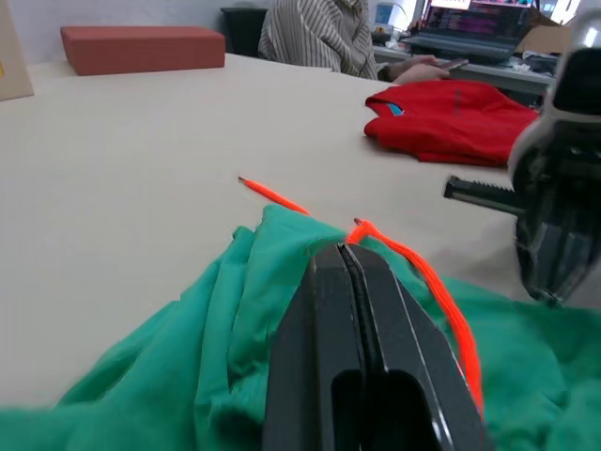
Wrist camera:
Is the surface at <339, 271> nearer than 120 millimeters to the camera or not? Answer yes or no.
Yes.
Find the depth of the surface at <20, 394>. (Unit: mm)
~141 millimeters.
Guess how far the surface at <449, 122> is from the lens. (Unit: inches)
~16 inches.
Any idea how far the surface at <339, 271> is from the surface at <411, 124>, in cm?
~34 centimeters.
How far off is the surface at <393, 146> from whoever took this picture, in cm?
~38 centimeters.
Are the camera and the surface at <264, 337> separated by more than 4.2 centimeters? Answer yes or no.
Yes.
